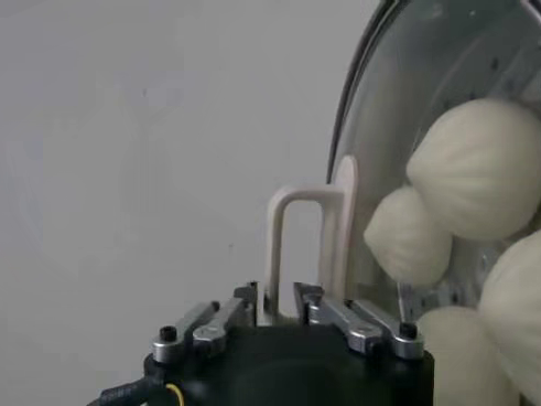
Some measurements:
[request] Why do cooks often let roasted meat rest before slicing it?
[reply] Resting helps the meat keep more of its juices when it is cut.
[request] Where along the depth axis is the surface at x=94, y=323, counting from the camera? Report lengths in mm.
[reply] 546 mm
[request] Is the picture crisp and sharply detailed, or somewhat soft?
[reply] The picture is somewhat soft, without very crisp detail.
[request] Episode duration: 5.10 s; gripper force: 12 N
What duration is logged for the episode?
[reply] The logged episode duration is 5.10 s.
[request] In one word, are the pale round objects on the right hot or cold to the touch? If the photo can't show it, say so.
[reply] Unknown
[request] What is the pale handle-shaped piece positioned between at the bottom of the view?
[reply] The pale handle-shaped piece is between the gripper's two metal jaws.
